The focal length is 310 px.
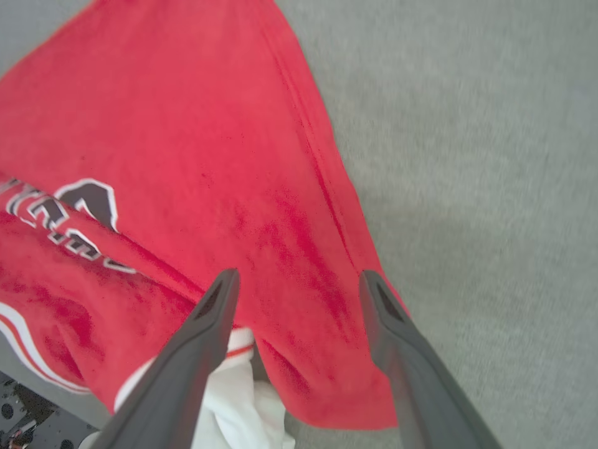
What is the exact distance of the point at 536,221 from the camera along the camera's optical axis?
18.8 cm

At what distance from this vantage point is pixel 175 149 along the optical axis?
205 millimetres

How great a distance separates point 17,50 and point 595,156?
451 millimetres

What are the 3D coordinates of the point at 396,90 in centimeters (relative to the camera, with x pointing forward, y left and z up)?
(21.4, -6.5, 9.0)

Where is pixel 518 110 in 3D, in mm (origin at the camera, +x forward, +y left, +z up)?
(203, -143, 74)

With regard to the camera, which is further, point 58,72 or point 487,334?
point 58,72

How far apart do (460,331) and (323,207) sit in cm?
11.3

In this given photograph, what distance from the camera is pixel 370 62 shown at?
0.221m

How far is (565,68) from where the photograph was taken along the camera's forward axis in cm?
20.7

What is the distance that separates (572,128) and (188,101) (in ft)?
0.816

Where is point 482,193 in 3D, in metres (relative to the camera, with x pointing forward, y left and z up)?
(0.195, -0.115, 0.020)

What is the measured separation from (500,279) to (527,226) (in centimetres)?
3.7

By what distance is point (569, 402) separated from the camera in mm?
168

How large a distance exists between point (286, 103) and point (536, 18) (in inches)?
7.40

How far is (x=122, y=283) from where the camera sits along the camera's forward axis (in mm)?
199

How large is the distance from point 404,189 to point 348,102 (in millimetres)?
71

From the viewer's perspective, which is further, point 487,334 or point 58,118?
point 58,118

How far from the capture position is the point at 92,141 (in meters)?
0.210

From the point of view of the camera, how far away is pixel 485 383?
176 mm

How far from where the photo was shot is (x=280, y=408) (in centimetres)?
18.1
